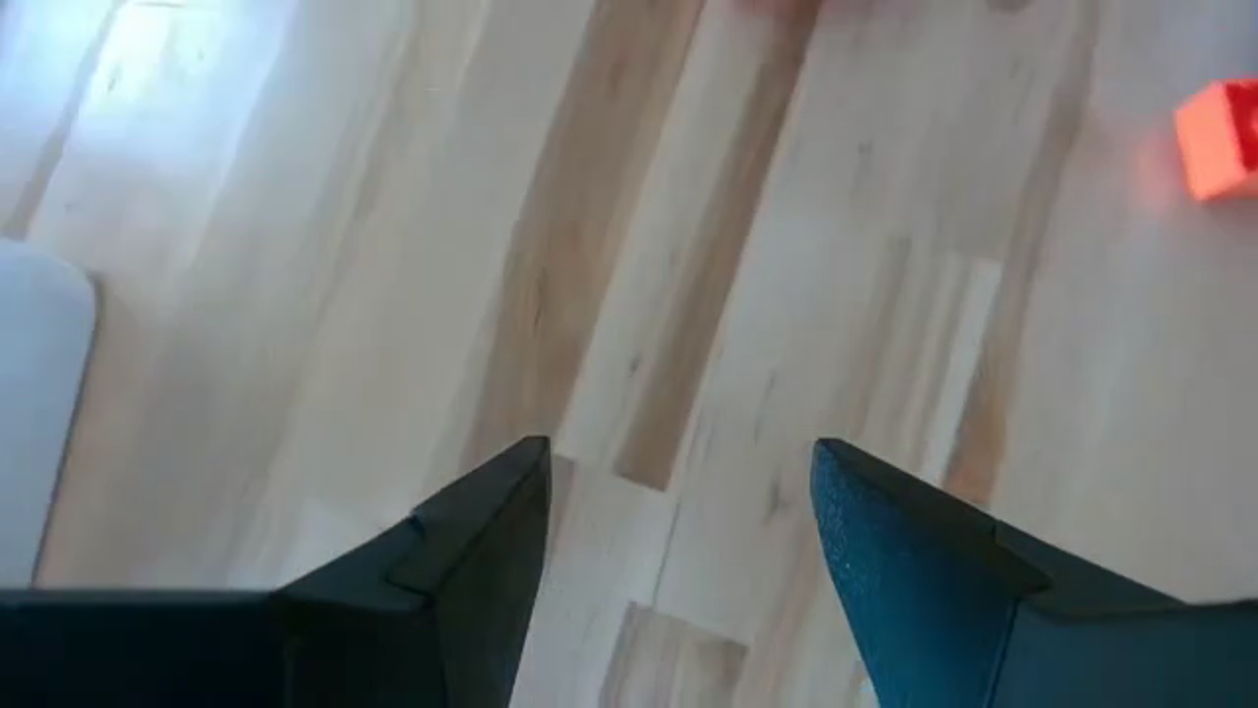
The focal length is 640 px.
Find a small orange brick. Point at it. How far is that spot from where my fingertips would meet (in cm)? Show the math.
Where the fingertips would meet: at (692, 471), depth: about 11.0 cm
Small orange brick: at (1215, 118), depth: about 19.8 cm
Ahead = object depth - fingertip depth = 19.8 - 11.0 = 8.8 cm
Right of the fingertips: about 17.3 cm
Down from the fingertips: about -9.5 cm
Straight-line distance = sqrt(ahead^2 + right^2 + down^2) = sqrt(8.8^2 + 17.3^2 + (-9.5)^2) = 21.6 cm
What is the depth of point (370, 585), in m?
0.060
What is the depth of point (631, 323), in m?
0.244
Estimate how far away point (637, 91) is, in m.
0.252
